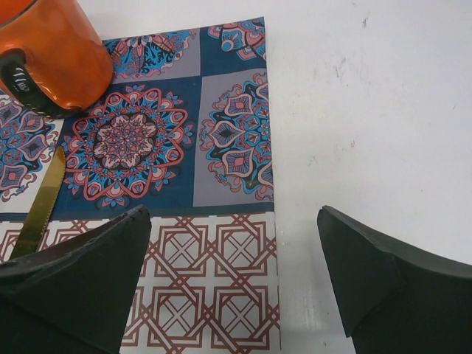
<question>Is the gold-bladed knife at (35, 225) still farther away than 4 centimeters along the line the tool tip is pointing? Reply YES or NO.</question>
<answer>NO</answer>
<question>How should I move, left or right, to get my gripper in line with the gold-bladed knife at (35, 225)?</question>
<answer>left</answer>
